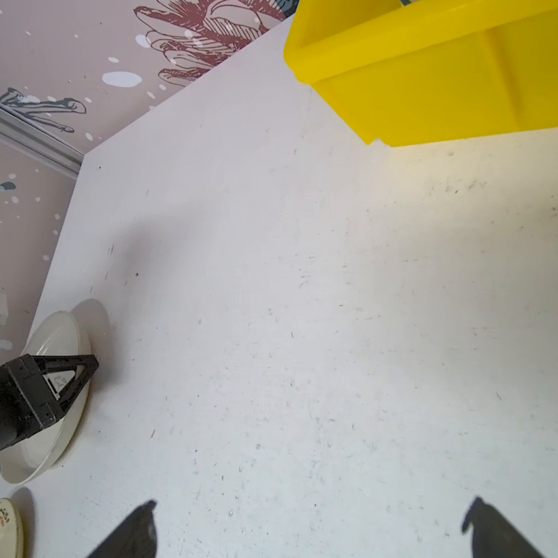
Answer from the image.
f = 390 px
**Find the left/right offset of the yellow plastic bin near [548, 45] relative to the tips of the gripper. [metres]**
0.099 m right or so.

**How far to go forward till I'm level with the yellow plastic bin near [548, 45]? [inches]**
That'd be 4.9 in.

